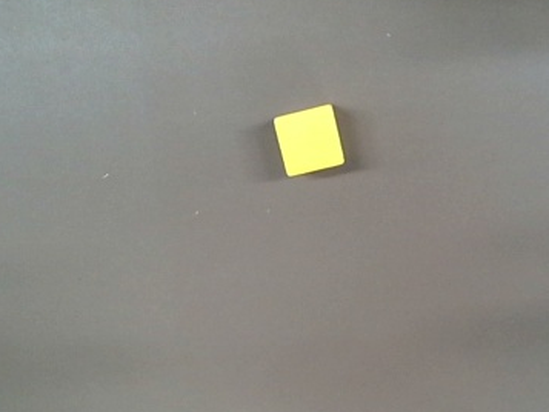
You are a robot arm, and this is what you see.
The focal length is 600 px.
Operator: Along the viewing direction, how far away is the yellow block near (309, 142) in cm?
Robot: 49.4
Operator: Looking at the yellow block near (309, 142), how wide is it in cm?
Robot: 5.0
